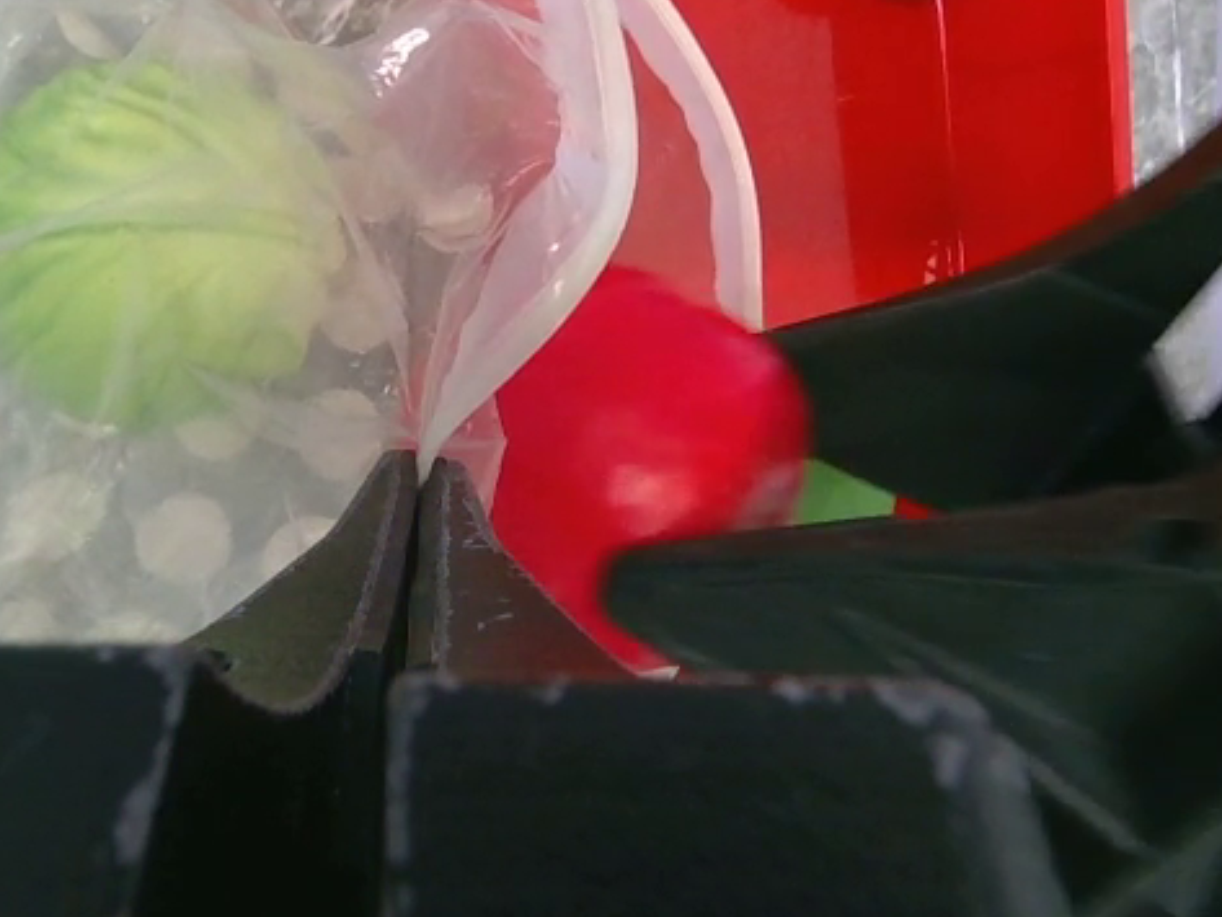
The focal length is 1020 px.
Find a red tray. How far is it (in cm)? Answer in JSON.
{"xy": [928, 133], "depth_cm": 46.9}
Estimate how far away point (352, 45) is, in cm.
34.7
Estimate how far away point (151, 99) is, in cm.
27.4
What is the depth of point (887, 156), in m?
0.46
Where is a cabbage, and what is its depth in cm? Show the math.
Pixel: (148, 218)
Edge pixels: (112, 65), (188, 416)
Size in pixels = √((188 − 112)² + (416 − 65)²) = 359 px
Real size ≈ 9.9 cm
Depth = focal length × real size / size in pixels = 1020 × 9.9 / 359 = 28.1 cm
